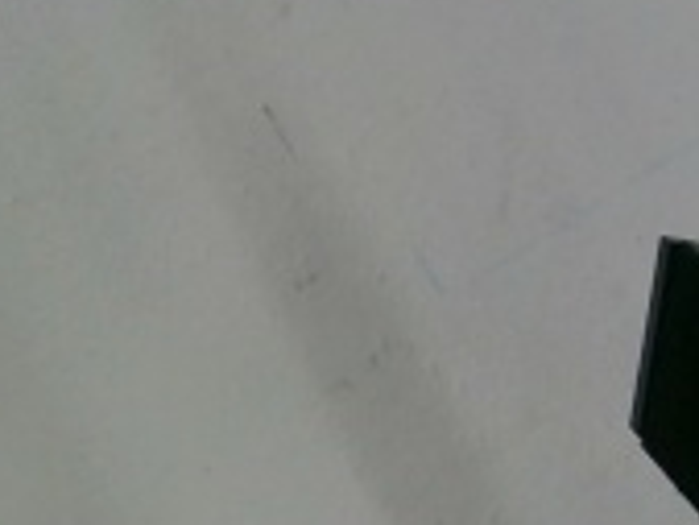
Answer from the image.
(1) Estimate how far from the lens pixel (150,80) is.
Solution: About 23 cm.
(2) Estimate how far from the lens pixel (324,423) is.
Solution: About 23 cm.
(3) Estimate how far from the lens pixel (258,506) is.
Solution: About 23 cm.
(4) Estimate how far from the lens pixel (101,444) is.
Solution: About 23 cm.
